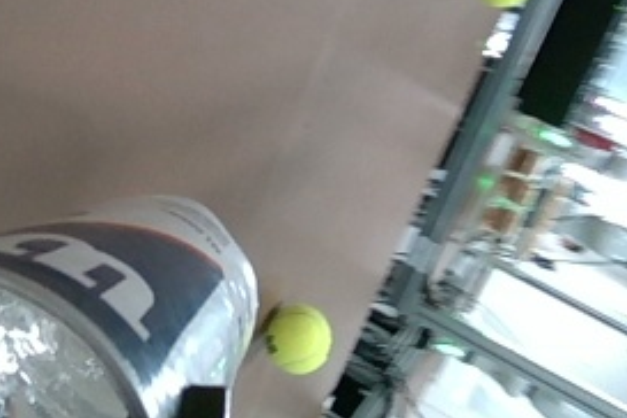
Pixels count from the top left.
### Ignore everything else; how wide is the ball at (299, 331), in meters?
I'd put it at 0.066 m.

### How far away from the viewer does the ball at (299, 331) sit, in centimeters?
Depth: 88.0 cm.

